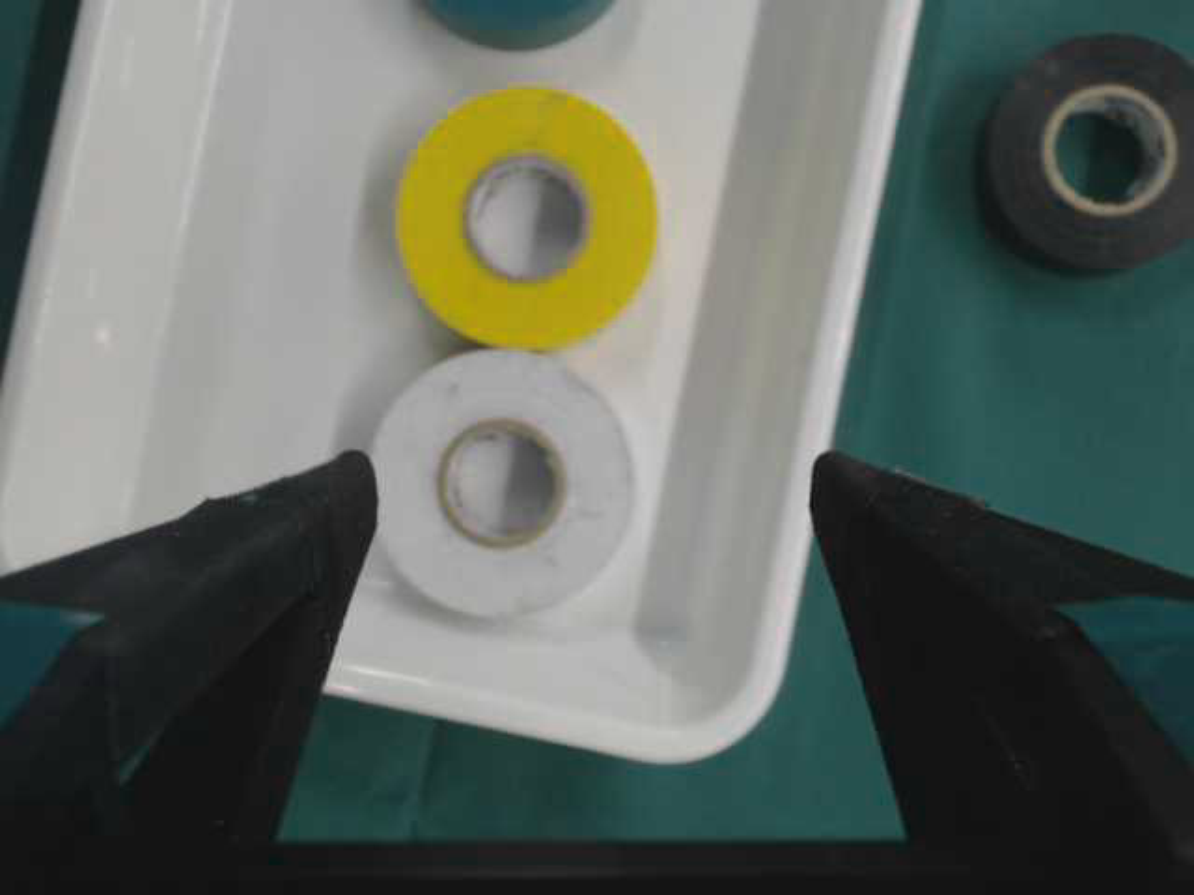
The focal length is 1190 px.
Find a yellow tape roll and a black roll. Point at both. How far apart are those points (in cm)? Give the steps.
Yellow tape roll: at (519, 125), depth: about 33.7 cm
Black roll: at (1125, 79), depth: about 33.4 cm
Offset in the image plane: about 17.2 cm
Depth offset = 33.7 - 33.4 = 0.3 cm
Total distance = sqrt(offset in the image plane^2 + depth offset^2) = sqrt(17.2^2 + 0.3^2) = 17.2 cm
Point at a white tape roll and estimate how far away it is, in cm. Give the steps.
Location: (499, 452)
Edges: (494, 352), (514, 614)
Size in pixels = sqrt((514 - 494)^2 + (614 - 352)^2) = 263 px
True size: about 7.5 cm
Depth = focal length * true size / size in pixels = 1190 * 7.5 / 263 = 33.9 cm
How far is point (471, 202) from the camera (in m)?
0.34
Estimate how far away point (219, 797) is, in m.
0.12
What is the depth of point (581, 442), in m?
0.34
